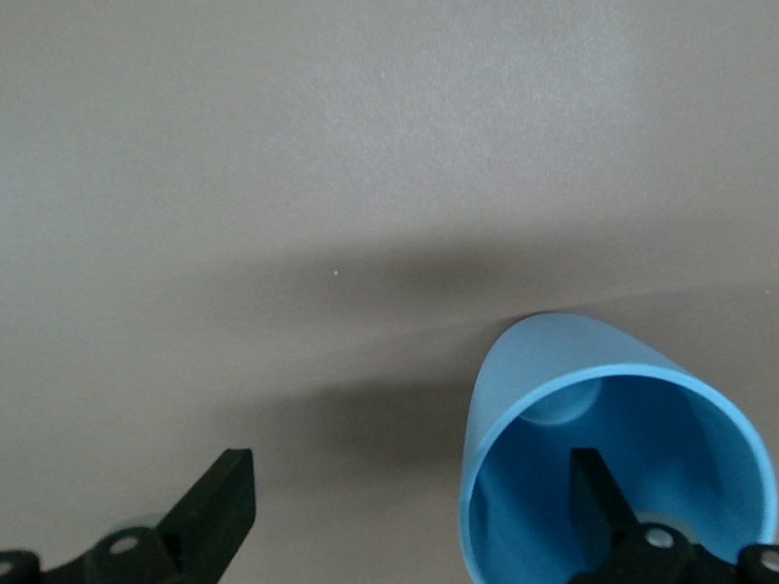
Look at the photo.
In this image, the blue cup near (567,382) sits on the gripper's right.
